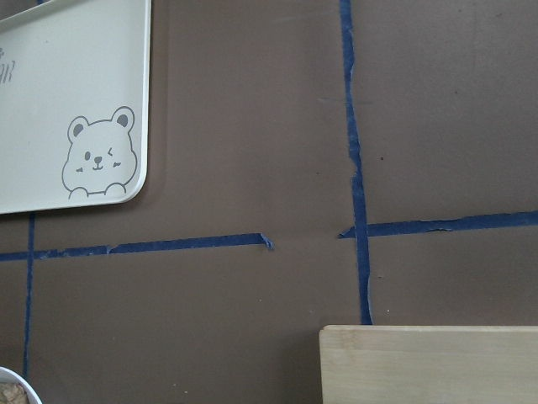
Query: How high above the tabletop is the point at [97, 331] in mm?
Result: ~0 millimetres.
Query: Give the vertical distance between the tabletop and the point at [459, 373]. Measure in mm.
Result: ~16 millimetres.
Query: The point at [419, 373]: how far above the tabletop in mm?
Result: ~16 millimetres.
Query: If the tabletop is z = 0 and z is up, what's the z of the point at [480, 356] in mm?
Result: ~15 millimetres.
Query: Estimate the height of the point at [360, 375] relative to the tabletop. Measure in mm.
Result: ~17 millimetres.
